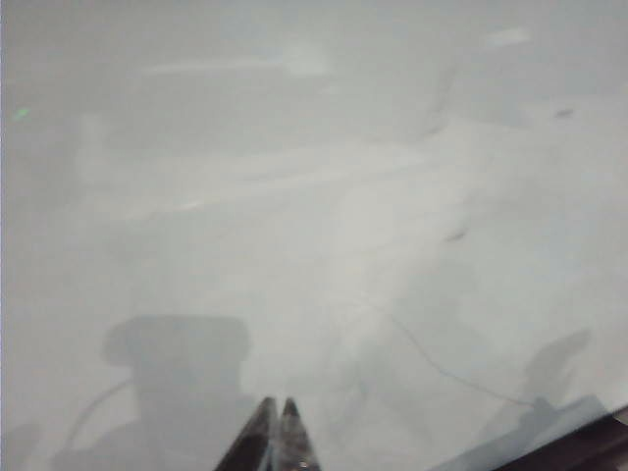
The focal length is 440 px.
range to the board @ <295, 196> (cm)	26.1
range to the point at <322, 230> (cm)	28.1
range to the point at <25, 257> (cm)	21.0
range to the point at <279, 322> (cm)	30.1
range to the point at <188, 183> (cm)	22.9
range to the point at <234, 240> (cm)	25.6
